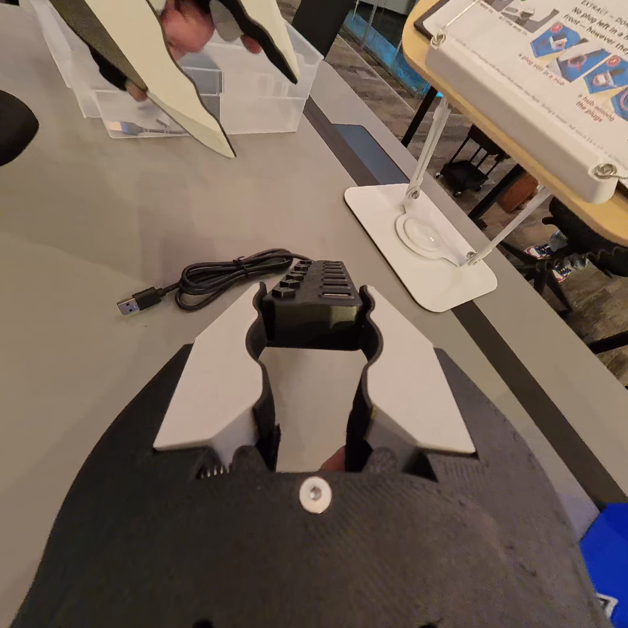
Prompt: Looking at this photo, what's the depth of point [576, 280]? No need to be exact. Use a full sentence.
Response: In camera coordinates, point [576, 280] has a depth of 2.03 m.

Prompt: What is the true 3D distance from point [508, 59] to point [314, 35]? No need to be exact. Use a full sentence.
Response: The distance of point [508, 59] from point [314, 35] is about 1.06 m.

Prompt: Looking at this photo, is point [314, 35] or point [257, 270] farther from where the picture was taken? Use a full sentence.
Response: Between point [314, 35] and point [257, 270], the greater distance from the camera belongs to point [314, 35].

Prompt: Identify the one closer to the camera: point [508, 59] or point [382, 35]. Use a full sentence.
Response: Of the two, point [508, 59] and point [382, 35], the one nearest the camera is point [508, 59].

